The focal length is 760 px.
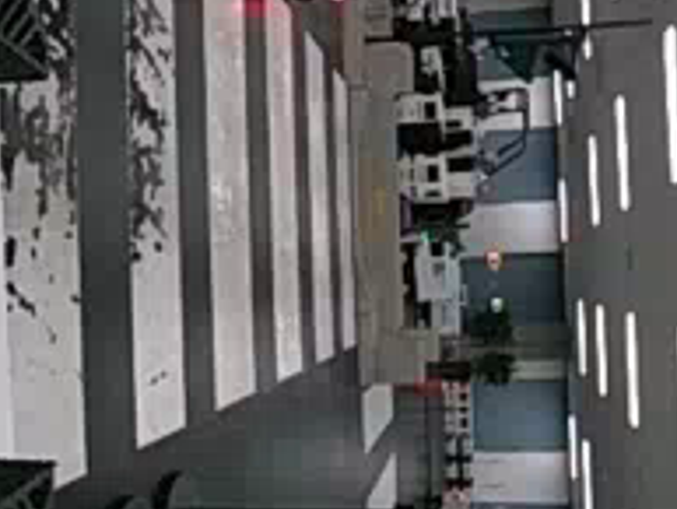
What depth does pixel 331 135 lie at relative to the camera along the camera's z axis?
5880 mm

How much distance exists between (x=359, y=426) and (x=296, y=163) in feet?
8.860

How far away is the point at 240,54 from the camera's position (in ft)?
12.285

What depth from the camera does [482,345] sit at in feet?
36.378

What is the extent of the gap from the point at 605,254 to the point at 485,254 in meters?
1.888

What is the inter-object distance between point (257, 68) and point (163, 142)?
1374 mm

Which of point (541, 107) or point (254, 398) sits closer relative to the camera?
point (254, 398)

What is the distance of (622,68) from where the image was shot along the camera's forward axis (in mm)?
8065

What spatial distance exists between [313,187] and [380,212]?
2.254m

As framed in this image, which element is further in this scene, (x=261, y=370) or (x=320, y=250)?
(x=320, y=250)

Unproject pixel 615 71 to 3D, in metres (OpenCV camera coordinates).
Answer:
(3.040, -2.008, 8.436)

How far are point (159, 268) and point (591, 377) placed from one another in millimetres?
8377

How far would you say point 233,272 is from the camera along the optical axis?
352.5 centimetres

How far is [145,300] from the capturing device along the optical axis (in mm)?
2604

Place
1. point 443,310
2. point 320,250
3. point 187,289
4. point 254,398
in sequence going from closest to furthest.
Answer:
point 187,289
point 254,398
point 320,250
point 443,310

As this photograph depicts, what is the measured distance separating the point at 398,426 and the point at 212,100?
245.34 inches

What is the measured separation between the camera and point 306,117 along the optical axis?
200.79 inches

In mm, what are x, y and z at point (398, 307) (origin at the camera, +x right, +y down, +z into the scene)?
(574, 514, 7439)

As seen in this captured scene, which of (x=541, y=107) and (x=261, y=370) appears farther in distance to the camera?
(x=541, y=107)

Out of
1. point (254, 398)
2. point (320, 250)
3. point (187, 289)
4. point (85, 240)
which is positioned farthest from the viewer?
point (320, 250)

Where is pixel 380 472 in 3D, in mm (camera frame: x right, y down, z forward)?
(410, 2152, 7504)

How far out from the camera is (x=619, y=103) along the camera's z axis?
8.458 m

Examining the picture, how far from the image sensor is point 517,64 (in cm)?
647.0
